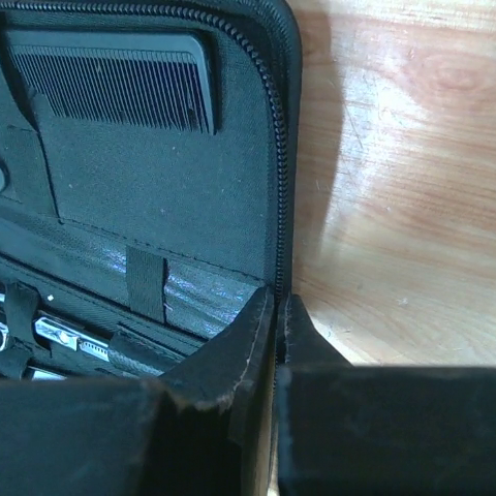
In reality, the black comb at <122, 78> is 2.8 cm wide.
